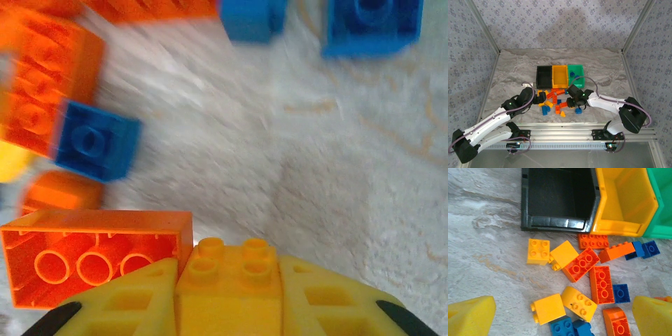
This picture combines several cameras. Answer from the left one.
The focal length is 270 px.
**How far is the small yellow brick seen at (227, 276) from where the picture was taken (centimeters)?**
approximately 7.7 cm

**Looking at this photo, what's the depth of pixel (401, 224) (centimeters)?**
approximately 12.5 cm

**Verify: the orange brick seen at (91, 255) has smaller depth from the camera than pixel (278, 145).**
yes

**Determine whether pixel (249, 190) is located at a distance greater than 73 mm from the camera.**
yes

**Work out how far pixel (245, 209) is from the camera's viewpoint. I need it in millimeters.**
approximately 138 mm

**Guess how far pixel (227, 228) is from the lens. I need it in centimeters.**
approximately 14.1 cm

